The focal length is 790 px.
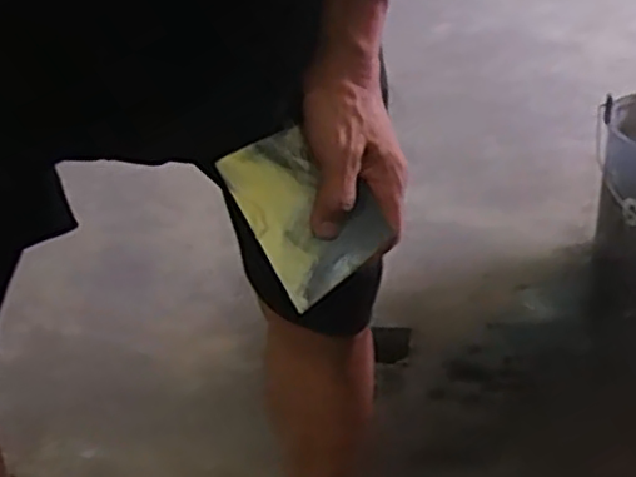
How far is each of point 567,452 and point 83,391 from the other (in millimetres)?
721

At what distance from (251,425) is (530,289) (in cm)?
56.7

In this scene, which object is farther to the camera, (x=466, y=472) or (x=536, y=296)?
(x=536, y=296)

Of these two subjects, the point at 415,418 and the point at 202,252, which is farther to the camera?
the point at 202,252

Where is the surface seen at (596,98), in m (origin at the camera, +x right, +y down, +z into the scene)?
(0.817, -0.412, 2.275)

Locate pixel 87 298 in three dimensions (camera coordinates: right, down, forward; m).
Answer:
(-0.413, 0.108, 1.428)

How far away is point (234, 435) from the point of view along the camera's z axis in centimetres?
113.3

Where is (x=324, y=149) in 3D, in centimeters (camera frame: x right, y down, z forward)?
(0.5, -5.9, 52.2)

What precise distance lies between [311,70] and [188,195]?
3.645 feet

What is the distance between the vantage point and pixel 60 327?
136.5 centimetres

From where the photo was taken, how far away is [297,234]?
559mm

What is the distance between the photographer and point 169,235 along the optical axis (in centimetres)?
155.4

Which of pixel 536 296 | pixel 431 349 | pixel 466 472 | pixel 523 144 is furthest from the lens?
pixel 523 144

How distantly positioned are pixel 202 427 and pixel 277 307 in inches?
22.35

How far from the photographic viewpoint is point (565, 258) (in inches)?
58.44

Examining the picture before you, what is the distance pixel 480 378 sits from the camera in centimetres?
117.7

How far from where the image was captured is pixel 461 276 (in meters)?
1.457

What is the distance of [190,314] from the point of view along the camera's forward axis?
1.376m

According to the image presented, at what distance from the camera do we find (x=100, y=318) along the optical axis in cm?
138.7

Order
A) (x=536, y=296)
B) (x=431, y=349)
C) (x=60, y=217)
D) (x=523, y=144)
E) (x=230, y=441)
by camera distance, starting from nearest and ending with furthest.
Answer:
(x=60, y=217) → (x=230, y=441) → (x=431, y=349) → (x=536, y=296) → (x=523, y=144)

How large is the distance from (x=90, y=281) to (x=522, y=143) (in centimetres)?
115.2

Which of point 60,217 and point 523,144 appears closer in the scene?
point 60,217

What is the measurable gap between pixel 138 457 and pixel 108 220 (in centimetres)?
63.2
